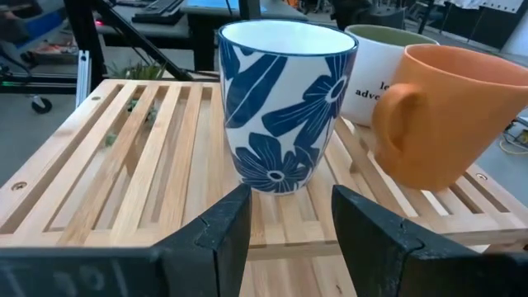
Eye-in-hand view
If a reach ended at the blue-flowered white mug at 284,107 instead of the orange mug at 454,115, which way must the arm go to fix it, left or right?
right
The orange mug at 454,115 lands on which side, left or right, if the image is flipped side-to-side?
left
